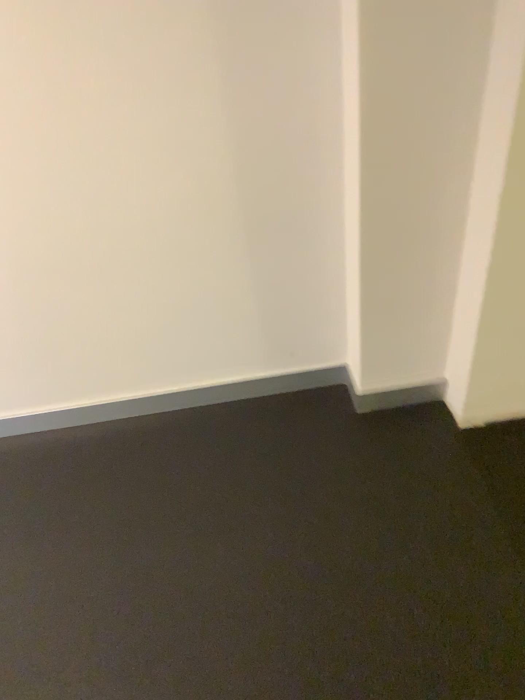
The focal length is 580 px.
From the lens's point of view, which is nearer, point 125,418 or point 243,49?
point 243,49

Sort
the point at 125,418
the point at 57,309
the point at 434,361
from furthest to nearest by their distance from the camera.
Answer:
the point at 125,418, the point at 434,361, the point at 57,309

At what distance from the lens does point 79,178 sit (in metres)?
1.30

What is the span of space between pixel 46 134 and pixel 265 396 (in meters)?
0.95

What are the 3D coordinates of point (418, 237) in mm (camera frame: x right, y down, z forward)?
(359, -256, 1346)

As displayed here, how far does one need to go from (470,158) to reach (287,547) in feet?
3.25

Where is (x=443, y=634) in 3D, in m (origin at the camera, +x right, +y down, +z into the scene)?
(0.39, 0.62, 1.25)

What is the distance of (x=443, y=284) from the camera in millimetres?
1445

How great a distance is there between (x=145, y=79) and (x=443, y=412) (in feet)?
3.87

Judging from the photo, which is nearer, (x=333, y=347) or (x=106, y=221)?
(x=106, y=221)

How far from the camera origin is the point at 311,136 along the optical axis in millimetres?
1281

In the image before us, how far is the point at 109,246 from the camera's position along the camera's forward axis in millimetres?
1419

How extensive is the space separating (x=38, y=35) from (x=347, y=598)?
134cm

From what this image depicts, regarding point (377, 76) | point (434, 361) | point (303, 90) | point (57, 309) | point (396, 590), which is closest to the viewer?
point (377, 76)

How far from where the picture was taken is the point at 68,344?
1614 millimetres

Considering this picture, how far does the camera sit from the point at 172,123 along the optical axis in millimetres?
1234

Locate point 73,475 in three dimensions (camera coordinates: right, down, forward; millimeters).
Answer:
(-547, 368, 1672)

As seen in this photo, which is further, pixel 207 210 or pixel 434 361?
pixel 434 361

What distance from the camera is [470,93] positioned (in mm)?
1132

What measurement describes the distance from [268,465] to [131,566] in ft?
1.45

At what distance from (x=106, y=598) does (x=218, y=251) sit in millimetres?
889

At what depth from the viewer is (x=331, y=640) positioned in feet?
4.15

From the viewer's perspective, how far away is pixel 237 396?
1.80 metres
